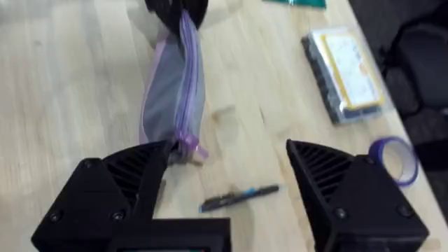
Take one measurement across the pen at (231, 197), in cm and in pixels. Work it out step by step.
Actual size ≈ 13.2 cm
Edges: (198, 207), (279, 185)
Apparent size = sqrt((279 - 198)^2 + (207 - 185)^2) = 84 px
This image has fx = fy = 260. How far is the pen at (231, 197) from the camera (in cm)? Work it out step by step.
Depth = focal length * actual size / apparent size = 260 * 13.2 / 84 = 40.9 cm
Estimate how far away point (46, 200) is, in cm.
32.0
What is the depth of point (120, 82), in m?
0.390
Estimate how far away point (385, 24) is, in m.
1.960
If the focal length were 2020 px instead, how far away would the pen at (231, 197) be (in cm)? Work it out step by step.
Depth = focal length * actual size / apparent size = 2020 * 13.2 / 84 = 317.4 cm
